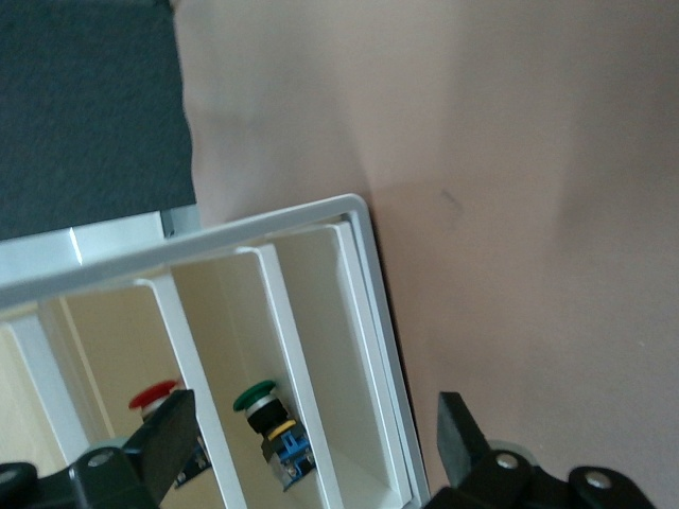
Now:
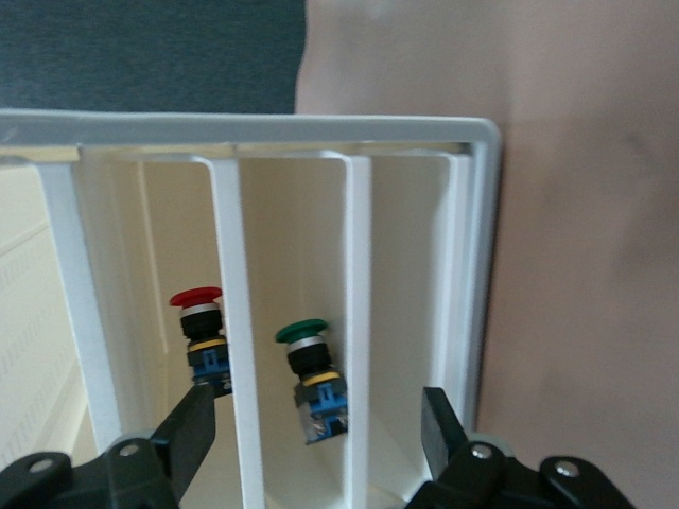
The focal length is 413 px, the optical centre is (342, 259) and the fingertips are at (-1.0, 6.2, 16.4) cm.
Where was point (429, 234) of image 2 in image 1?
[336, 286]
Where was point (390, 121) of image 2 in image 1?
[282, 214]
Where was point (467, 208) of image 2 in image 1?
[358, 259]
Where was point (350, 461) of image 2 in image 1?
[324, 493]
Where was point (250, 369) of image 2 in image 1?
[221, 440]
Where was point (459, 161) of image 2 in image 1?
[341, 228]
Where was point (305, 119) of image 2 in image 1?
[217, 230]
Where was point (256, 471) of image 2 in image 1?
out of view
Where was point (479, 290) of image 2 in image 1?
[385, 318]
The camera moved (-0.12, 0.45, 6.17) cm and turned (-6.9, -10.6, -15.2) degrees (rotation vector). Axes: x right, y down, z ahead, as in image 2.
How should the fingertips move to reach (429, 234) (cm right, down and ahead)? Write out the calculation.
Match in image 1: (336, 286)
Lens distortion: small
Without the rotation = (336, 286) rotated by (6.9, 10.6, 15.2) degrees = (412, 244)
Disparity in x = 412 - 429 = -17 px
Pixels from centre = 412 - 342 = 70 px
Depth = (focal length * move right - pixels from centre * move ahead) / disparity = (413 * (-0.12) - 70 * 6.17) / (-17) = (-49.56 - 431.9) / (-17) = -481.46 / (-17) = 28.3 cm
Right of the camera = (x - centre x) * depth / focal length = (429 - 342) * 28.3 / 413 = 6.0 cm
Down from the camera = (y - centre y) * depth / focal length = (234 - 259) * 28.3 / 413 = -1.7 cm
Offset = (right, down, depth) - fingertips = (6.0, -1.7, 28.3) - (-1.0, 6.2, 16.4) = (7.0, -7.9, 11.9) cm
Would closing now pinch that exact spot? no
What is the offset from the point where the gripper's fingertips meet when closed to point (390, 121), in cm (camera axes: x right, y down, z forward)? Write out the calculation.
Match in image 1: (282, 214)
Lens distortion: small
Without the rotation = (282, 214) rotated by (6.9, 10.6, 15.2) degrees = (378, 159)
Disparity in y = 159 - 121 = 38 px
Pixels from centre = 159 - 259 = -100 px
Depth = (focal length * move down - pixels from centre * move ahead) / disparity = (413 * 0.45 - (-100) * 6.17) / 38 = (185.85 - (-617)) / 38 = 802.85 / 38 = 21.1 cm
Right of the camera = (x - centre x) * depth / focal length = (390 - 342) * 21.1 / 413 = 2.5 cm
Down from the camera = (y - centre y) * depth / focal length = (121 - 259) * 21.1 / 413 = -7.1 cm
Offset = (right, down, depth) - fingertips = (2.5, -7.1, 21.1) - (-1.0, 6.2, 16.4) = (3.5, -13.3, 4.7) cm
Would closing now pinch that exact spot? no
